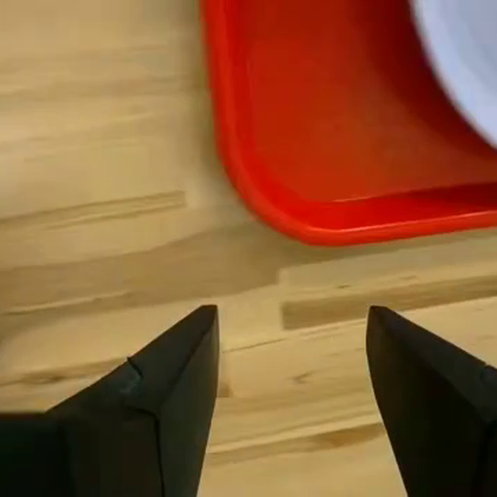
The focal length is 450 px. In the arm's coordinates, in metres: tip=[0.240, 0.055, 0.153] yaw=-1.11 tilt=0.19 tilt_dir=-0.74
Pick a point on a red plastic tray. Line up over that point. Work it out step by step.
Red plastic tray: at (361, 166)
Going straight down, the gripper lands at: (228, 208)
Offset right in the picture ≈ 0.079 m
Offset up in the picture ≈ 0.023 m
Picture right, in the arm's axes = (cos(yaw), sin(yaw)) = (cos(-1.11), sin(-1.11)) = (0.445, -0.896)
Picture up, in the arm's axes = (-sin(yaw), cos(yaw)) = (0.896, 0.445)
Move = offset right × picture right + offset up × picture up = 0.079 × (0.445, -0.896) + 0.023 × (0.896, 0.445) = (0.056, -0.061) m
Goal = tip + move = (0.240, 0.055) + (0.056, -0.061) = (0.296, -0.006) m
Distance to move = √(0.056² + (-0.061)²) = 0.083 m
Already lined up (within 0.02 m)? 0.083 ≥ 0.02, so no
